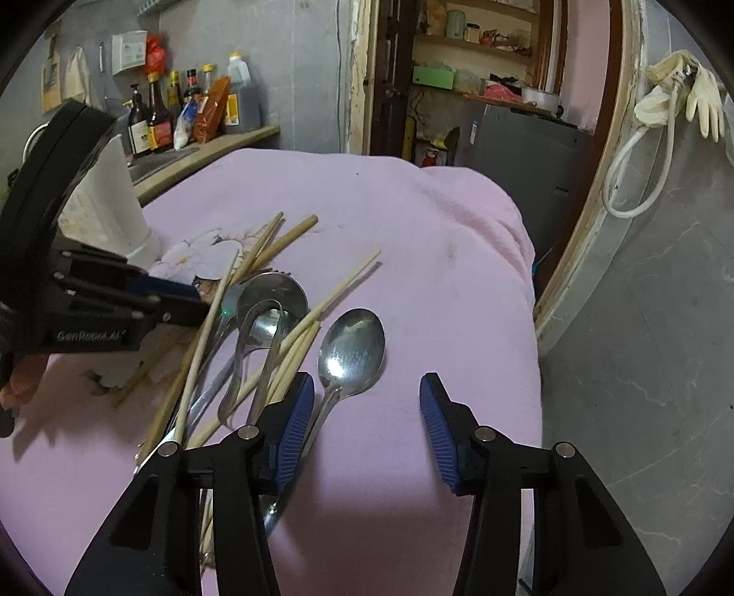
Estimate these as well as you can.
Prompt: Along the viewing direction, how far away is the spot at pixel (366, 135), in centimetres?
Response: approximately 66 cm

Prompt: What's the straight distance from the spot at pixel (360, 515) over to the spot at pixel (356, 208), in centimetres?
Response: approximately 25 cm

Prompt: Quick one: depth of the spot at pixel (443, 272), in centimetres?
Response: approximately 20 cm

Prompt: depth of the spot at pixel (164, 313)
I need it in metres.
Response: approximately 0.13 m

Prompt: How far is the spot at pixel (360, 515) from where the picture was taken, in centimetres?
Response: approximately 9 cm

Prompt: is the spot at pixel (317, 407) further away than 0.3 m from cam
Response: no

